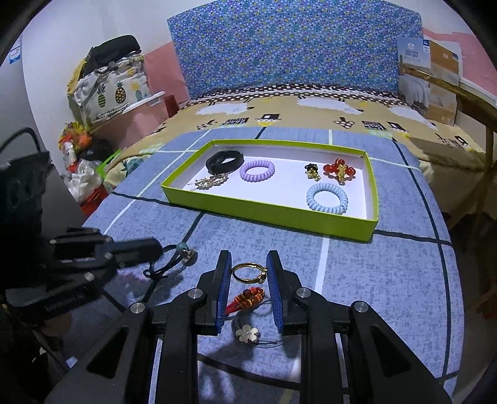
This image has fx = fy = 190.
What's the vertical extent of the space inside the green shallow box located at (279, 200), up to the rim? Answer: Approx. 3.0 cm.
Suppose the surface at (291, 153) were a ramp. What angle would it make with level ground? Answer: Approx. 76 deg.
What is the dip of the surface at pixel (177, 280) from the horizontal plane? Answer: Approx. 0 deg.
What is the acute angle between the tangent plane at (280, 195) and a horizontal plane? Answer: Approx. 1 deg.
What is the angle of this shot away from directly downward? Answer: Approx. 49 deg.
